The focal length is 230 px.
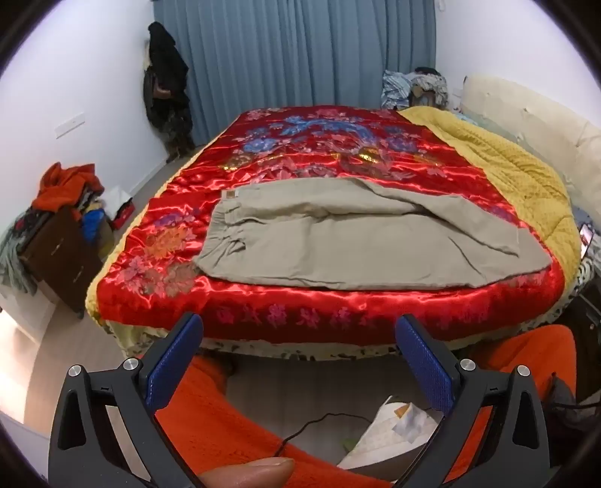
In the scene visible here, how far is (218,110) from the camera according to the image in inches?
86.95

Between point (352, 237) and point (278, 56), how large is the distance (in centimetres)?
236.2

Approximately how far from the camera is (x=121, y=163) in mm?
1651

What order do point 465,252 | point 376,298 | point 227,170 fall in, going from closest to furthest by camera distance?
point 376,298 → point 465,252 → point 227,170

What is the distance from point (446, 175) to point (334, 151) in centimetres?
43.6

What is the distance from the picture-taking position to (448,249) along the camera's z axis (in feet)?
1.392

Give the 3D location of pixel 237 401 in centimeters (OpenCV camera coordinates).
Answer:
(-19.9, 51.3, 63.8)

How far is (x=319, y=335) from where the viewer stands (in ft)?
1.214

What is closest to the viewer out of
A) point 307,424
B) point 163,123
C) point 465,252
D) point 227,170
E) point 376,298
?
point 376,298

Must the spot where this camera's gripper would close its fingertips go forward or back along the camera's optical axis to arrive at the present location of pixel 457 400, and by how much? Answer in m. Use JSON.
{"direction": "back", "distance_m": 0.082}

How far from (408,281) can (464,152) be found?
936 millimetres

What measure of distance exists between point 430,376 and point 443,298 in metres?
0.347

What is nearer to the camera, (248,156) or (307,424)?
(307,424)

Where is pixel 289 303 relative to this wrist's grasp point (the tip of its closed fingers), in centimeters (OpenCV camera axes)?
(-1.1, 5.3, 23.2)

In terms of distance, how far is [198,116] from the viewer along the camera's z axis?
223.3 cm

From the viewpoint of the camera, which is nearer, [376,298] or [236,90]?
[376,298]

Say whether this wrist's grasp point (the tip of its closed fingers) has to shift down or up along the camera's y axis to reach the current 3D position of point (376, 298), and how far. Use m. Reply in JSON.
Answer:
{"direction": "down", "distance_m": 0.048}

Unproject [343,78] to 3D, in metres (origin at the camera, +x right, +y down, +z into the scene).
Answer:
(0.477, -1.728, 1.861)

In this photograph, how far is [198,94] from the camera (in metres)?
2.054

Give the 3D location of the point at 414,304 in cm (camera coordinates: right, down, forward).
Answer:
(19.8, 9.4, 34.6)

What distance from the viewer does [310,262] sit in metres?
0.410

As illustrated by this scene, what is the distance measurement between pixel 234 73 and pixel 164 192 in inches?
81.79

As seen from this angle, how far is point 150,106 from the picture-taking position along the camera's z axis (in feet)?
5.622

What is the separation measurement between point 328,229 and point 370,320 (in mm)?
215

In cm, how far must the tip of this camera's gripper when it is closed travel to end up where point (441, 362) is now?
8.4

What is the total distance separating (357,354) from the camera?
426mm

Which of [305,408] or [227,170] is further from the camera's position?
[227,170]
